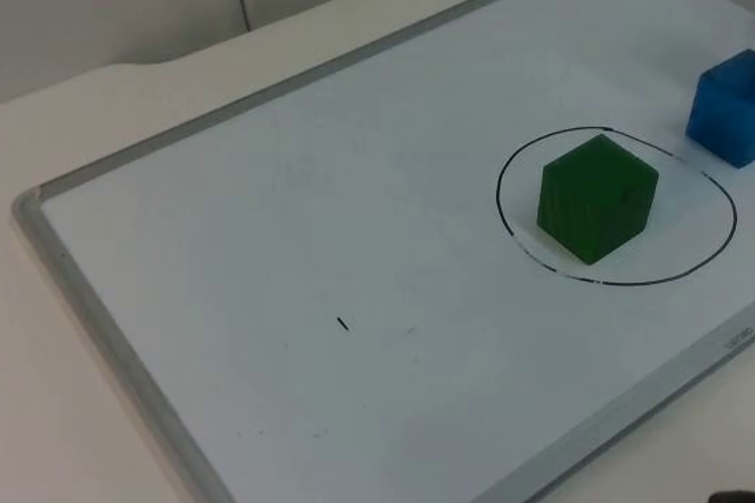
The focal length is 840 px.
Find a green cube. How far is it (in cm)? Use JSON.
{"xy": [600, 197], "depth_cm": 49.7}
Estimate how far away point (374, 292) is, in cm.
51.8
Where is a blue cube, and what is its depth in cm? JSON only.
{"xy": [744, 106], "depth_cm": 55.6}
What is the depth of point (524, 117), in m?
0.63
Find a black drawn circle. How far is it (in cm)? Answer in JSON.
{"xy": [609, 283], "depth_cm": 51.7}
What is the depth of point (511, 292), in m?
0.51
